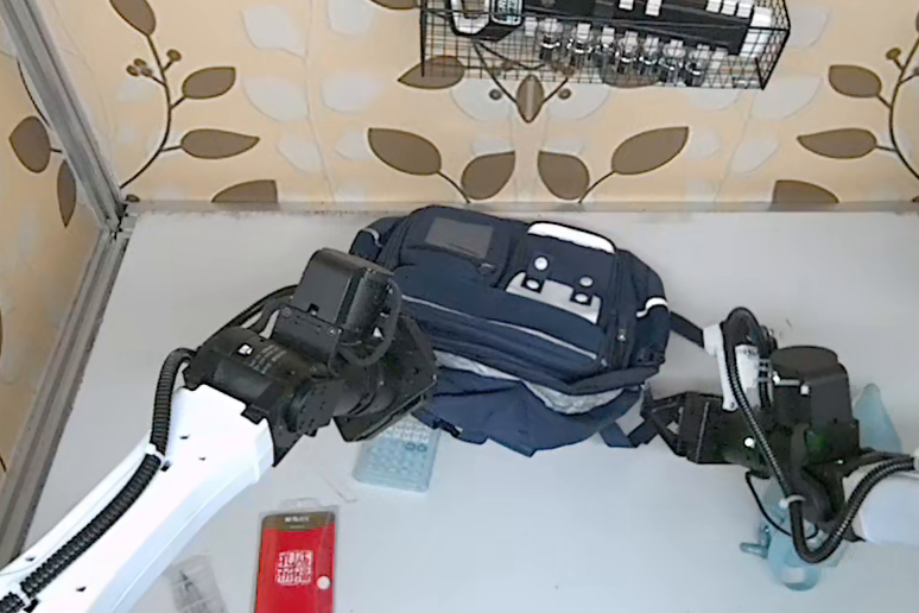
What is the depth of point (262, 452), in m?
0.533
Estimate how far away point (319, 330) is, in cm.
60.2
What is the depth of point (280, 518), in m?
0.936
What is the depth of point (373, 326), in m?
0.633
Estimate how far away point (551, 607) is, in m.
0.887
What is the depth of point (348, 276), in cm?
59.8
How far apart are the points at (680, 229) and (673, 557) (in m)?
0.483
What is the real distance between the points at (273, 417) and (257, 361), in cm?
4.2
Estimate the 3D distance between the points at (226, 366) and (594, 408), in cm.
40.7
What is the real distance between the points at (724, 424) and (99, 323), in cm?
78.3
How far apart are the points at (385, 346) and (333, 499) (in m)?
0.387
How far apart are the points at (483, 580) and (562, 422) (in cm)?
20.0
